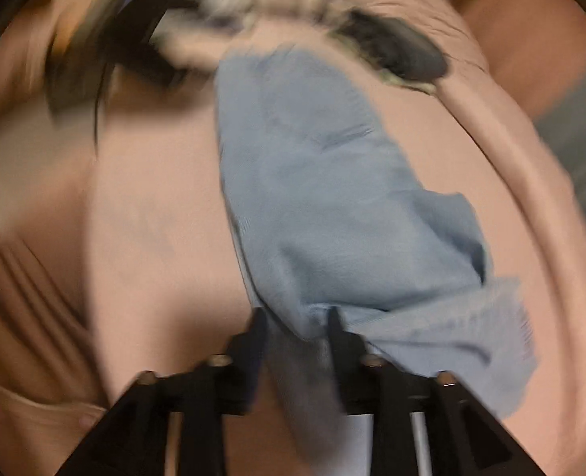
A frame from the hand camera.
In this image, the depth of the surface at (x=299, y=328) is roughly 5 in.
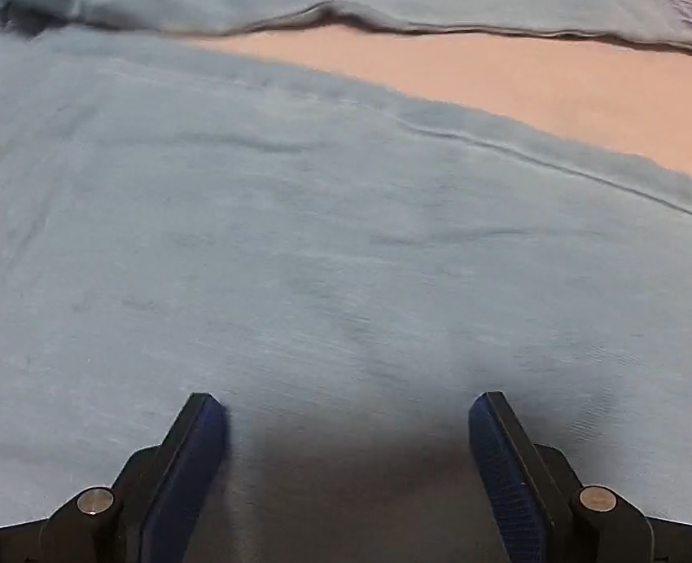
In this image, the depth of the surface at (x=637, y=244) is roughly 6 in.
